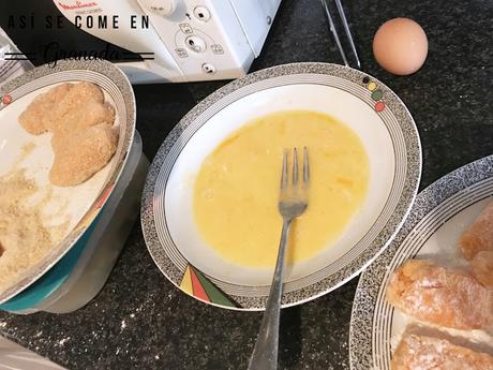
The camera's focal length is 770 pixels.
open gripper how much for the brown egg at (x=400, y=46)? Reply in plain English.
Answer:
That'd be about 0.045 metres.
For this image, determine the depth of the brown egg at (x=400, y=46). Reply in plain English.
Answer:
It's 0.619 metres away.
